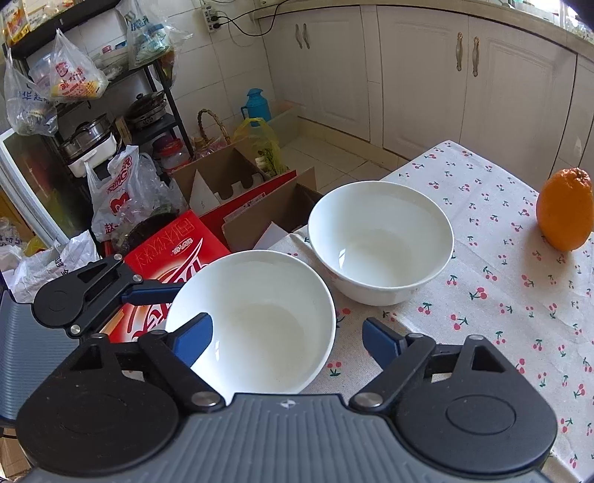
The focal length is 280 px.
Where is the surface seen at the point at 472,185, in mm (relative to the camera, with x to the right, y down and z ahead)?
(233, -88, 285)

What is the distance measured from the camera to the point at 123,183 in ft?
3.006

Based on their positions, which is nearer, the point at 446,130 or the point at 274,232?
the point at 274,232

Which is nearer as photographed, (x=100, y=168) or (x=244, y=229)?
(x=244, y=229)

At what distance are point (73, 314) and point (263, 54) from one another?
176.1 cm

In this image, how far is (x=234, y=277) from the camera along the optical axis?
0.670 ft

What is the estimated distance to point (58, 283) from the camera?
0.486 ft

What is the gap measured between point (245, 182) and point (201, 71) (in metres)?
0.857

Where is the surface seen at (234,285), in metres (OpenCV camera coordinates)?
(-0.040, 0.023, 0.205)

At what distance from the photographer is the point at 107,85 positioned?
722 millimetres

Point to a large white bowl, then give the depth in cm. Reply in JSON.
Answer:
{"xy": [260, 316], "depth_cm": 20.4}

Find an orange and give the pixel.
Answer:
[564, 208]

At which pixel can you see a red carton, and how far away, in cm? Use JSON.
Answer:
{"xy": [175, 256], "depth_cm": 49.6}

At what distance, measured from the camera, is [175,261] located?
1.602 feet

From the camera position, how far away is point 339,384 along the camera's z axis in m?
0.181

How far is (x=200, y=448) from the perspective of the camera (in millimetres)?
40

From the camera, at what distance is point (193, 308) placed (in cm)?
18.9

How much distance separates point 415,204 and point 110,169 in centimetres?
97.9

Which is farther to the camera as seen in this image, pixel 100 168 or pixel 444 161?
pixel 100 168

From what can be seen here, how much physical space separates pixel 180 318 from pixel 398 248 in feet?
0.629
